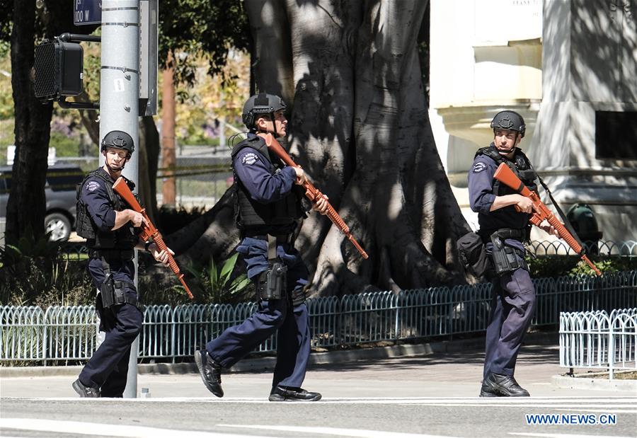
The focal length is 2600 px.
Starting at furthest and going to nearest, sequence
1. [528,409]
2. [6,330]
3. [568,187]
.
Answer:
[568,187], [6,330], [528,409]

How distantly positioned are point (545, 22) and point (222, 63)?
12.0 m

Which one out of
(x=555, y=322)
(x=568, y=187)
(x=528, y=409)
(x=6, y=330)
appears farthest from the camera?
(x=568, y=187)

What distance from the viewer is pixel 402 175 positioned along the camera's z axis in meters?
33.0

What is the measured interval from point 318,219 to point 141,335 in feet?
18.5

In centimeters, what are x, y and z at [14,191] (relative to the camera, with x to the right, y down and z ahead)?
(-441, -40, 3775)

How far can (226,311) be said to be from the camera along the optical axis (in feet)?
85.0

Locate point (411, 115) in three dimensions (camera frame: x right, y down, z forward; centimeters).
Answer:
(118, -131, 3309)

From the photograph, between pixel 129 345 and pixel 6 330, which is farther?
pixel 6 330

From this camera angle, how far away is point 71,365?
2514cm

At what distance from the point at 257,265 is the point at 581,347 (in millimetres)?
5862

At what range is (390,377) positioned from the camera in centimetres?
2423

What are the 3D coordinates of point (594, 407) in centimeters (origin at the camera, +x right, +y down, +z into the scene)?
(169, 115, 1591)

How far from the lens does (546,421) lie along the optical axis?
47.4 ft

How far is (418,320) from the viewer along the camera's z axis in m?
28.7

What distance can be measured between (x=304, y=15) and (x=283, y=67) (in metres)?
0.91

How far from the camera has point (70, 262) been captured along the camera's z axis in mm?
30031

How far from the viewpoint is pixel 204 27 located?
54094 mm

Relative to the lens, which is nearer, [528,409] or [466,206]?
[528,409]

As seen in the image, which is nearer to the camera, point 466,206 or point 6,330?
point 6,330

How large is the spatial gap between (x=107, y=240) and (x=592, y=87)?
29641 mm

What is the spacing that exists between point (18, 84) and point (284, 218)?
21.9 metres

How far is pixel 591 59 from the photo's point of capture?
45875 mm
